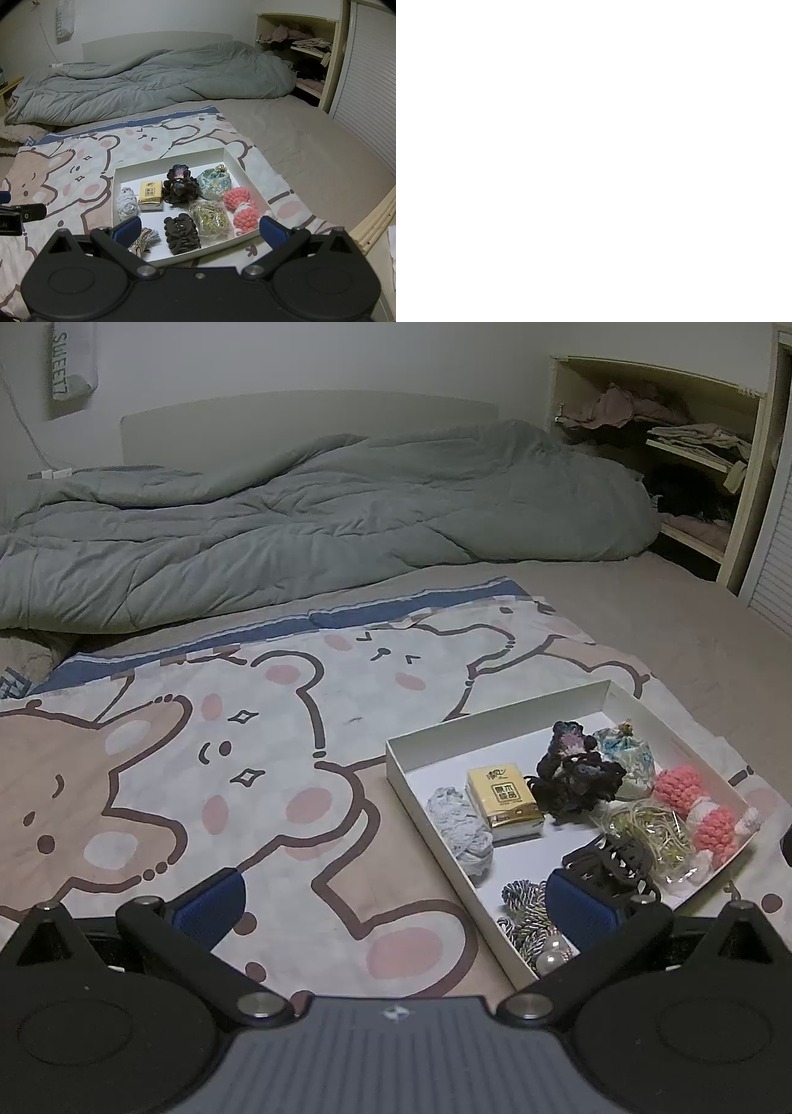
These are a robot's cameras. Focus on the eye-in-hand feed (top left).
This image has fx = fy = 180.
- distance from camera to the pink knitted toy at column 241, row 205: 14.9 inches
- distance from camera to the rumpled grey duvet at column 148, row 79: 36.0 inches
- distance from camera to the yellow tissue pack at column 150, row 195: 16.2 inches
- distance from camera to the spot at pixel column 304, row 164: 22.7 inches
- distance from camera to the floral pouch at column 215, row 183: 17.4 inches
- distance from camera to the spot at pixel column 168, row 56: 40.1 inches
